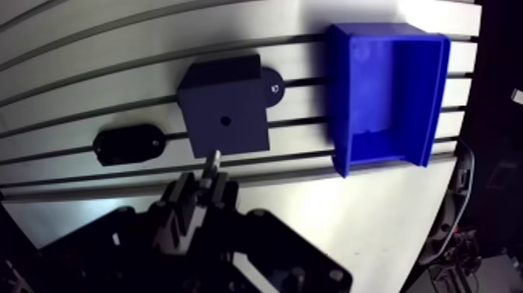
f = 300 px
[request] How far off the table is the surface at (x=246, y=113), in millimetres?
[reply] Measured up from the table, the surface at (x=246, y=113) is at 67 mm.
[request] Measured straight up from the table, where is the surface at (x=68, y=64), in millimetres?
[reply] Measured up from the table, the surface at (x=68, y=64) is at 0 mm.
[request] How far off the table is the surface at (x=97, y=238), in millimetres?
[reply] Measured up from the table, the surface at (x=97, y=238) is at 233 mm.
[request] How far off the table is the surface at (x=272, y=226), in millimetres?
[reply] The surface at (x=272, y=226) is 222 mm above the table.
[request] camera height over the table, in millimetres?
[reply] The camera is 305 mm above the table.
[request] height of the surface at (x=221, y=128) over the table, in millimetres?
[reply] Relative to the table, the height of the surface at (x=221, y=128) is 67 mm.
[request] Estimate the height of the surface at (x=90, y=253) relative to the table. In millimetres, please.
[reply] The surface at (x=90, y=253) is 239 mm above the table.
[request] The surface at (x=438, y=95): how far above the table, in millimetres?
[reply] The surface at (x=438, y=95) is 66 mm above the table.
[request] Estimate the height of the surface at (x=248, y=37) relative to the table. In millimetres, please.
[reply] The surface at (x=248, y=37) is 0 mm above the table.
